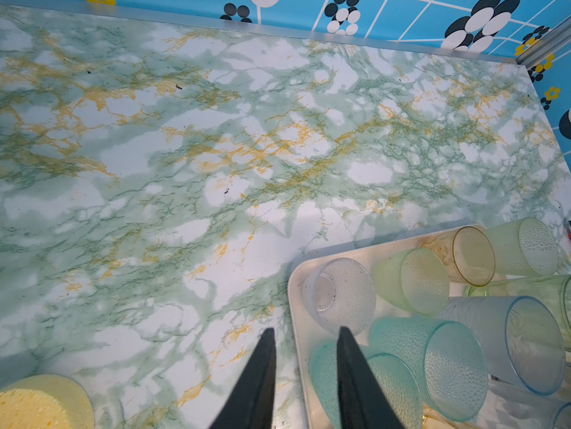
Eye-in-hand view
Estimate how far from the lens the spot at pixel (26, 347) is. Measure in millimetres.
271mm
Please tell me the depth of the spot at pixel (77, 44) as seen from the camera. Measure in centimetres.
34cm
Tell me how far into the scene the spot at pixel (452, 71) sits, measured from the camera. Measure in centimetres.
51cm
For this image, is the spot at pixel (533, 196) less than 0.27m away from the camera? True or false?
false
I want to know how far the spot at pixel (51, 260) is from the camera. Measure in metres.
0.29m
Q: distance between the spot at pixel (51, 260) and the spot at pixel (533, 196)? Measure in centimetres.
79cm
